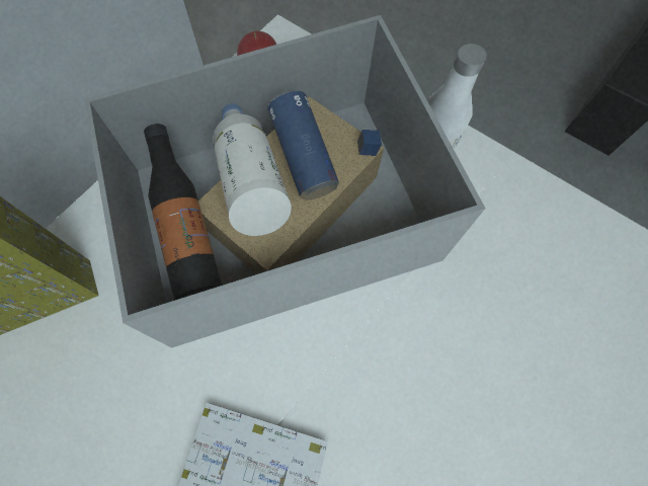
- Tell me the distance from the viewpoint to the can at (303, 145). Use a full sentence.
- The distance from the camera to the can at (303, 145) comes out to 54.7 cm.
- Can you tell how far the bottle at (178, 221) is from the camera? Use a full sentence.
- The distance from the camera to the bottle at (178, 221) comes out to 52.2 cm.
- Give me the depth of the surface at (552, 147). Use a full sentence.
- In this image, the depth of the surface at (552, 147) is roughly 173.3 cm.
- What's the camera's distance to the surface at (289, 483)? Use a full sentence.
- The z-distance from the camera to the surface at (289, 483) is 53.0 cm.
